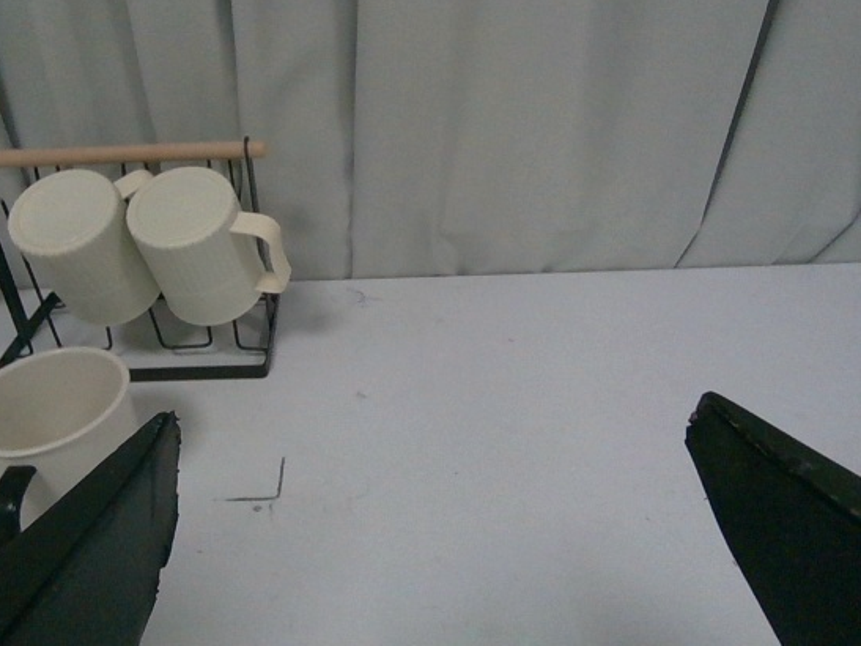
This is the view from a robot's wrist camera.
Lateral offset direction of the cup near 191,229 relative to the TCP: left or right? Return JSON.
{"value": "left"}
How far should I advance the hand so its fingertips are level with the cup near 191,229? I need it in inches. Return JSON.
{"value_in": 11.6}
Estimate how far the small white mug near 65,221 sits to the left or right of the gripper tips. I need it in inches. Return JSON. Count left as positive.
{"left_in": 8.0}
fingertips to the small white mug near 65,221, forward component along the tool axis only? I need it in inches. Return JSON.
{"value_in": 11.9}
